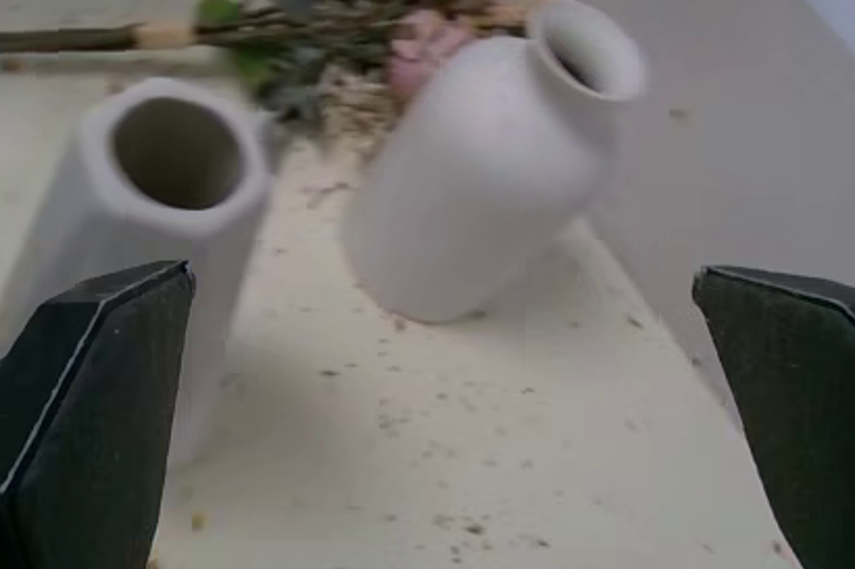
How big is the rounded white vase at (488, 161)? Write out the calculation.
Physical span ≈ 14.4 cm
Edges: (364, 286), (621, 30)
Span in the image = √((621 - 364)² + (286 - 30)²) = 363 px
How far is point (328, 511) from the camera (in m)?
0.298
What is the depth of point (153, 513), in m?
0.088
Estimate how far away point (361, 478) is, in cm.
31.1
